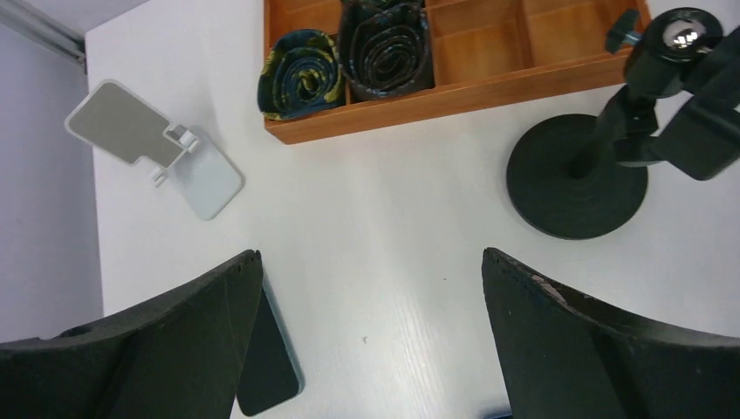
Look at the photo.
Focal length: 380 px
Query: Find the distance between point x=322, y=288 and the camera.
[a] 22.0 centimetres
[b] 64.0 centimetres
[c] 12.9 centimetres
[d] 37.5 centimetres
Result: d
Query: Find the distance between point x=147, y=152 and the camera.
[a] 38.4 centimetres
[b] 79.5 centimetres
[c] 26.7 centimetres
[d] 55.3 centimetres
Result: a
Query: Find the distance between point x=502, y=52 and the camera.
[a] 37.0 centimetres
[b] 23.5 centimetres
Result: a
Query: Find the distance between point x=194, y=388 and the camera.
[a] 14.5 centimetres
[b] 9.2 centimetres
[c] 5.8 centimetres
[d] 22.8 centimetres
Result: b
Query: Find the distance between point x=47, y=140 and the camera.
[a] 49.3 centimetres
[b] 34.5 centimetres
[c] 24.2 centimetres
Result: a
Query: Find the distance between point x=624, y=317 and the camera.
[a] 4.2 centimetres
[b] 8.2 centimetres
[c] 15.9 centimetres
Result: b
